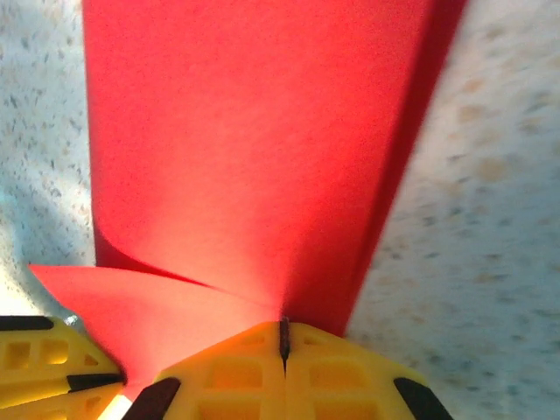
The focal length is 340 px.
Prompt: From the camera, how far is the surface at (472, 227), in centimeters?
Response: 6.3 centimeters

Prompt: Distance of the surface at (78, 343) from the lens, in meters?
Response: 0.146 meters

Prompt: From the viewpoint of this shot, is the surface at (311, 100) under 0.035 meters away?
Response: no

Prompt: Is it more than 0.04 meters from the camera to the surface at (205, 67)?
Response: yes

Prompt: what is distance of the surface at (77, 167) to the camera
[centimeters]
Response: 12.4 centimeters

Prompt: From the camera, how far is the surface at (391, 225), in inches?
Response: 2.8 inches

